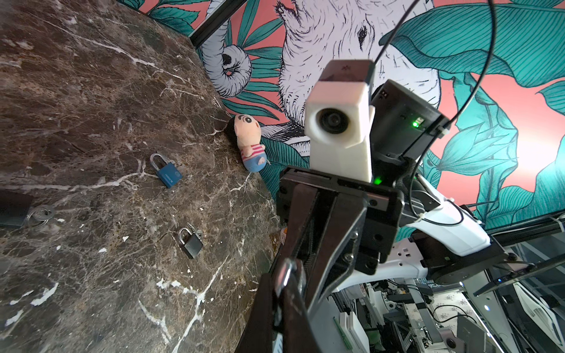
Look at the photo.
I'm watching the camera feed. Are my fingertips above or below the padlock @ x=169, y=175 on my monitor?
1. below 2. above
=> 1. below
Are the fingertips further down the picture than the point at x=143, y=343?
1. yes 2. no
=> 2. no
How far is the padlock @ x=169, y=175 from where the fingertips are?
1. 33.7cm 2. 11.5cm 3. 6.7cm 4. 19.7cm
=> 1. 33.7cm
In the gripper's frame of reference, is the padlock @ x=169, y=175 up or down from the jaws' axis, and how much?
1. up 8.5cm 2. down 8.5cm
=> 2. down 8.5cm
